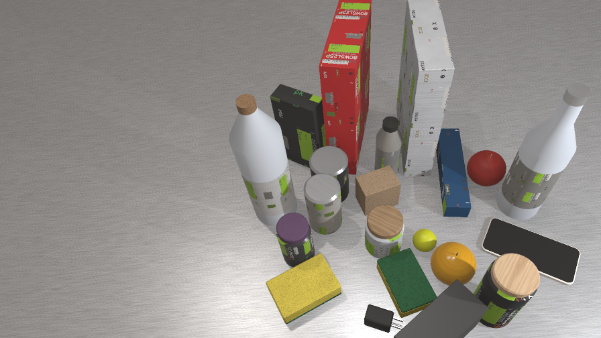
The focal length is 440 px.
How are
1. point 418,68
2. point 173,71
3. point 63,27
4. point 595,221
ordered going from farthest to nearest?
1. point 63,27
2. point 173,71
3. point 595,221
4. point 418,68

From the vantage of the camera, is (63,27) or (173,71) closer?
(173,71)

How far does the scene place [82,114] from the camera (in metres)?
1.143

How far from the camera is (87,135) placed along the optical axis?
109.6cm

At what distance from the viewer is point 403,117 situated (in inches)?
35.60

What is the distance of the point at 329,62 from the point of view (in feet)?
2.348

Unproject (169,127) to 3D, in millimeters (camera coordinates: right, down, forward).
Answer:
(-324, -104, 1082)

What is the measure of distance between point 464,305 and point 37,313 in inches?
30.20

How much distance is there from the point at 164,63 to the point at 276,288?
76.7 cm

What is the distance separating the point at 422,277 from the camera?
0.757 meters

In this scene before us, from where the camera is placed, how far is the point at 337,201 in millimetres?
785

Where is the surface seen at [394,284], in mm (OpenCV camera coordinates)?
(162, 198, 755)

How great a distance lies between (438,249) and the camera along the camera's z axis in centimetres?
75.8

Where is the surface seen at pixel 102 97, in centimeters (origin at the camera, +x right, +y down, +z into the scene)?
(-52.9, -19.1, 117.4)

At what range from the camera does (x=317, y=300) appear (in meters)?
0.753

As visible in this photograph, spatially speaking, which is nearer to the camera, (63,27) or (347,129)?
(347,129)

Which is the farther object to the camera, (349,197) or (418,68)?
(349,197)

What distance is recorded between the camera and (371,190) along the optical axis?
824 mm

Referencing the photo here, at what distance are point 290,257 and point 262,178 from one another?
0.153 m

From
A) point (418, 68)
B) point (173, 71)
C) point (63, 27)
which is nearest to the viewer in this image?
point (418, 68)

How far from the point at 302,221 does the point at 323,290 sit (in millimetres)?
125

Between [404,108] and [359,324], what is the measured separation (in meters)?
0.426

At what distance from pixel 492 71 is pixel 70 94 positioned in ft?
3.627
